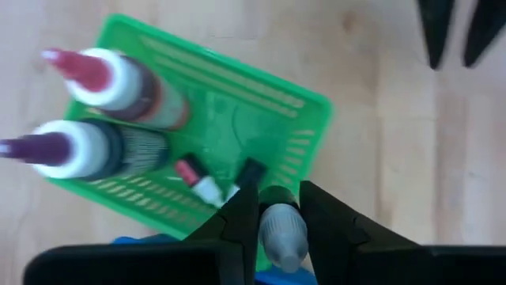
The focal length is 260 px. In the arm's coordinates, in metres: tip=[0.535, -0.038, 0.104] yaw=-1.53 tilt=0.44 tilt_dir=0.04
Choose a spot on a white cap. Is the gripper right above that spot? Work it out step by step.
White cap: pixel (283, 229)
Going straight down, the gripper lands at: (278, 189)
Gap right in the picture ≈ 0.000 m
Gap up in the picture ≈ -0.010 m
Picture right, in the arm's axes = (cos(yaw), sin(yaw)) = (cos(-1.53), sin(-1.53)) = (0.041, -0.999)
Picture up, in the arm's axes = (-sin(yaw), cos(yaw)) = (0.999, 0.041)
Move = gap right * picture right + gap up * picture up = 0.000 * (0.041, -0.999) + (-0.010) * (0.999, 0.041) = (-0.010, 0.000) m
Target = tip + move = (0.535, -0.038) + (-0.010, 0.000) = (0.525, -0.038) m
Distance to move = sqrt((-0.010)^2 + 0.000^2) = 0.010 m
Lined up (within 0.02 m)? 0.010 < 0.02, so yes
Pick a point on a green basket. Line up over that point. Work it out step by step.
Green basket: pixel (261, 118)
Going straight down, the gripper lands at: (278, 189)
Gap right in the picture ≈ -0.005 m
Gap up in the picture ≈ 0.050 m
Picture right, in the arm's axes = (cos(yaw), sin(yaw)) = (cos(-1.53), sin(-1.53)) = (0.041, -0.999)
Picture up, in the arm's axes = (-sin(yaw), cos(yaw)) = (0.999, 0.041)
Move = gap right * picture right + gap up * picture up = -0.005 * (0.041, -0.999) + 0.050 * (0.999, 0.041) = (0.050, 0.007) m
Target = tip + move = (0.535, -0.038) + (0.050, 0.007) = (0.585, -0.031) m
Distance to move = sqrt(0.050^2 + 0.007^2) = 0.050 m
Lined up before the move (within 0.02 m)? 0.050 >= 0.02, so no
